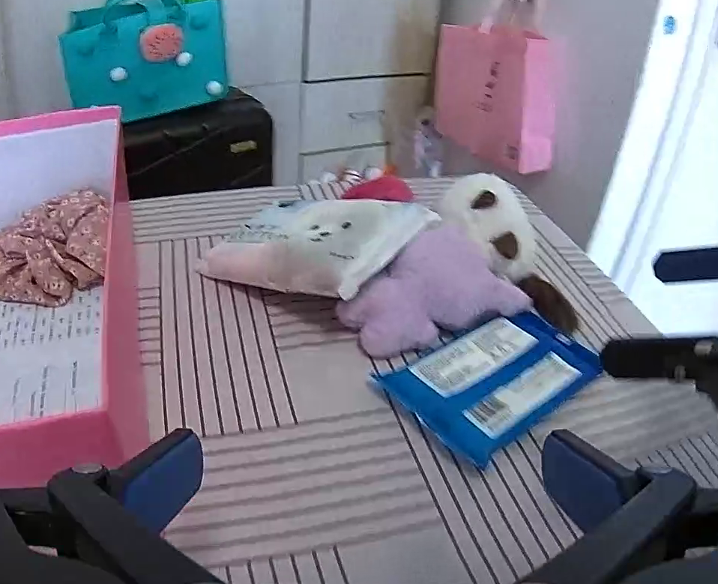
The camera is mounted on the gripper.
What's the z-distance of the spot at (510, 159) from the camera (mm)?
1012 mm.

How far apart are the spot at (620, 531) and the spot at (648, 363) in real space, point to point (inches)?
5.8 in.

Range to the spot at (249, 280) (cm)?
36.4 cm.

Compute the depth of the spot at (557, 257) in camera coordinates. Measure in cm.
45.3 cm.

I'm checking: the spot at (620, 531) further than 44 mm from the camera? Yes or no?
Yes.

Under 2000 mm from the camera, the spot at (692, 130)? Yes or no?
Yes.

